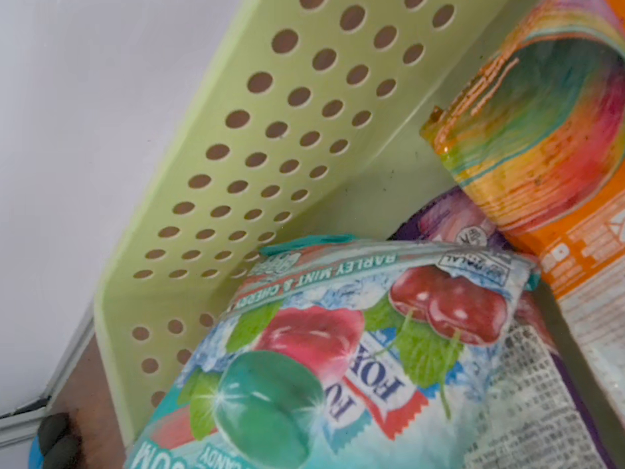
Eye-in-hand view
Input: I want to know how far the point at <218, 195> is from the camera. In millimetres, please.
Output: 182 mm
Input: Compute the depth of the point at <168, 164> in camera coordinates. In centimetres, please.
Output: 16.0 cm
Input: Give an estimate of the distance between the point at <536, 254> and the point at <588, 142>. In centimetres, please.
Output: 3.1 cm
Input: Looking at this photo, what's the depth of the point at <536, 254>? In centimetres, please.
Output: 12.6 cm
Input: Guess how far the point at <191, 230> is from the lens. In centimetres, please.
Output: 19.4 cm
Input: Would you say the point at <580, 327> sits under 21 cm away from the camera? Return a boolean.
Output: true
